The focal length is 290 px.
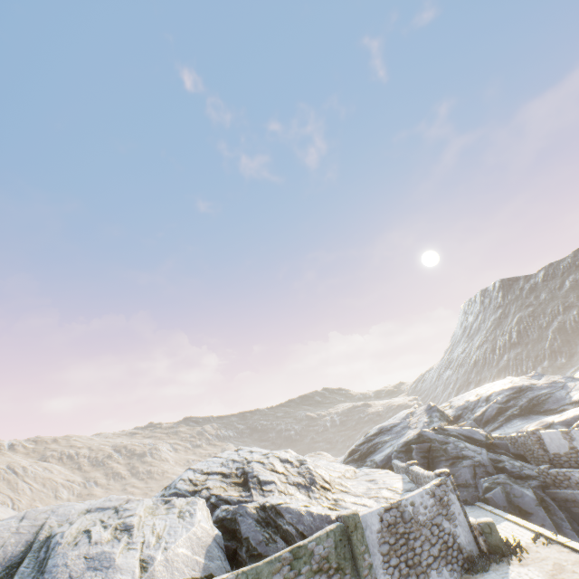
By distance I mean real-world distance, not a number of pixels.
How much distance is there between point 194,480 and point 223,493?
8.53ft

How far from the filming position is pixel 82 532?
10.3 m

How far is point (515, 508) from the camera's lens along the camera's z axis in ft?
57.0

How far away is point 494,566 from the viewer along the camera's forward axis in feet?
37.1

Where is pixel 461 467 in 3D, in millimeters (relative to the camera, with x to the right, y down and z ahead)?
(11990, 12368, 20141)

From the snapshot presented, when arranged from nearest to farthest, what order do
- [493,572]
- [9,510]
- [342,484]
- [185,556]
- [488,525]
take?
[185,556] → [493,572] → [488,525] → [342,484] → [9,510]

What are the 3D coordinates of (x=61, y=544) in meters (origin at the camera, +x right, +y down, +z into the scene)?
(-7.58, 8.45, 9.60)

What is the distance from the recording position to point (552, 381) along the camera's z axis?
30844 mm

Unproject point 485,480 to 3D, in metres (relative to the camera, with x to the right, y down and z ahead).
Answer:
(12.79, 12.50, 18.91)

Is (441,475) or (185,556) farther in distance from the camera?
(441,475)

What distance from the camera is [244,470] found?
1867 centimetres

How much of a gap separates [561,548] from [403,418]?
2053 cm

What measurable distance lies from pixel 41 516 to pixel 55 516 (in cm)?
55

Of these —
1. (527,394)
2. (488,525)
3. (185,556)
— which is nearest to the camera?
(185,556)

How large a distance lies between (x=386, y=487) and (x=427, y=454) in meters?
6.19

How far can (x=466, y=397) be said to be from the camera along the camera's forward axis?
114 feet

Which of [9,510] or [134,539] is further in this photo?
[9,510]

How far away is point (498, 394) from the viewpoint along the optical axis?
31.0 metres

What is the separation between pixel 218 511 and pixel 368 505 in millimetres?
8019

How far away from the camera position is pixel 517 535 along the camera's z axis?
524 inches

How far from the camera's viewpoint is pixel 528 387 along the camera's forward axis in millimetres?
30359

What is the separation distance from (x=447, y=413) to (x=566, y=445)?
13950mm

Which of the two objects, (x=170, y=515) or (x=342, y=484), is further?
(x=342, y=484)
